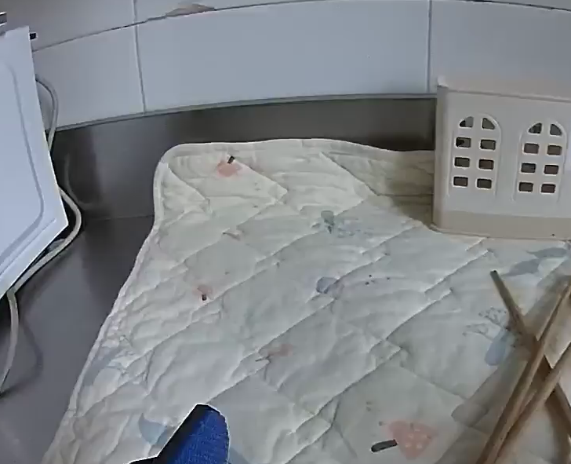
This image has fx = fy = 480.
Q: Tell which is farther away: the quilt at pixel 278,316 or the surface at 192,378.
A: the quilt at pixel 278,316
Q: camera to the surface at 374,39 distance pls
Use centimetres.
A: about 48.1 cm
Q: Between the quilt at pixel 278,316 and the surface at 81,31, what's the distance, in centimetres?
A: about 42.7 cm
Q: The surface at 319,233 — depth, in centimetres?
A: about 46.7 cm
